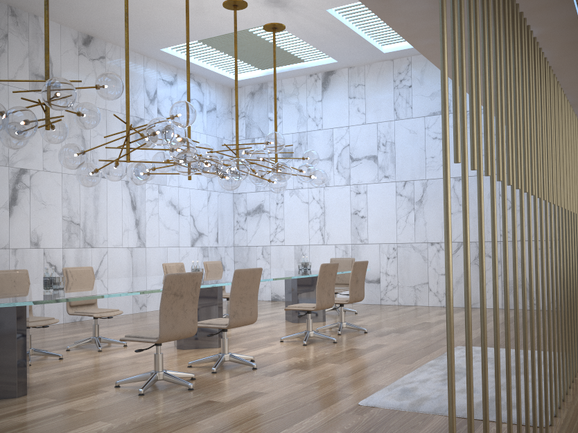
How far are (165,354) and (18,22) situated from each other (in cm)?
601

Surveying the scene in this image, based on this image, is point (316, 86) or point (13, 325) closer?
point (13, 325)

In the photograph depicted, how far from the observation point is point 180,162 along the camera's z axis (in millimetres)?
6435

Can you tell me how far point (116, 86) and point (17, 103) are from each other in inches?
167

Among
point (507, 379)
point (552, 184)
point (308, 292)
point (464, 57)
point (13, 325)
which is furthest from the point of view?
point (308, 292)

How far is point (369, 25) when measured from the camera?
36.2 feet

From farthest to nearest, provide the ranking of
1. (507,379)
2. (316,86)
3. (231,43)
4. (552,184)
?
(316,86)
(231,43)
(552,184)
(507,379)

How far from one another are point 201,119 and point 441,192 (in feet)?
17.6

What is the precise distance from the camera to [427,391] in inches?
194

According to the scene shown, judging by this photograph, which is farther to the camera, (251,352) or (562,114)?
(251,352)

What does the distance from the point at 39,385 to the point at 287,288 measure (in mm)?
5109

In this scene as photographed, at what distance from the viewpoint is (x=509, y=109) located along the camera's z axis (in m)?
2.96

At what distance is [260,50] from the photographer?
12238 millimetres

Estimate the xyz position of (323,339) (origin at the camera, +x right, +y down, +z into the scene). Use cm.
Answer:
(44, 159, 795)

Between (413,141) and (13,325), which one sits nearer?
(13,325)

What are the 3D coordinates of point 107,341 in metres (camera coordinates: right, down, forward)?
(-2.25, 1.55, 7.51)

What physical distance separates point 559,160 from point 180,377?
374cm

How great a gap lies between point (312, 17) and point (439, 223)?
15.2 ft

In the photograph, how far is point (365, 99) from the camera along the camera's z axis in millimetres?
12942

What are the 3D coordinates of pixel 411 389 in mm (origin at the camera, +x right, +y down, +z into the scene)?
(990, 1404, 4965)

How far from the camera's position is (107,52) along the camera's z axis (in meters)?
11.2

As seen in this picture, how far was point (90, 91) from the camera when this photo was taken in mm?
10798

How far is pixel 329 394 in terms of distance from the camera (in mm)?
4929
